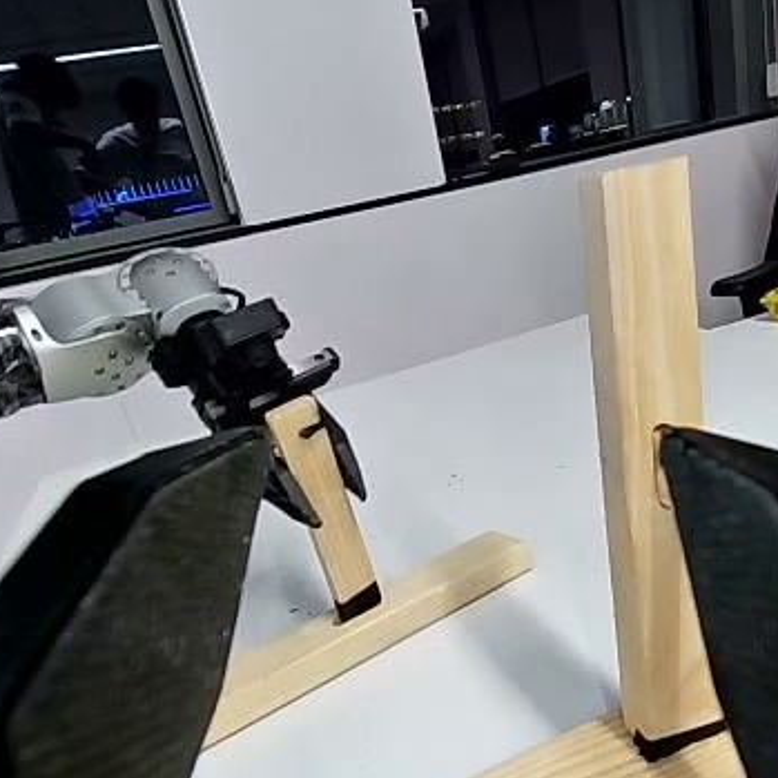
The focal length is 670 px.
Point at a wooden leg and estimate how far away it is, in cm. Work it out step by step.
Location: (631, 210)
Endpoints: (633, 171), (671, 751)
Apparent size = √((671 − 633)² + (751 − 171)²) = 581 px
Real size ≈ 21.3 cm
Depth = focal length × real size / apparent size = 670 × 21.3 / 581 = 24.6 cm
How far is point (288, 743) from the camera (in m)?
0.327
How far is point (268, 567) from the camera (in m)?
0.485
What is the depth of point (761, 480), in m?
0.074
